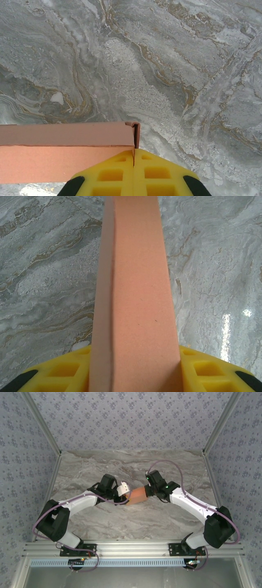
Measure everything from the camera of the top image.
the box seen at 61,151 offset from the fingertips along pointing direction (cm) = 0.7
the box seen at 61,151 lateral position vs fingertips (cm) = left: 4.5
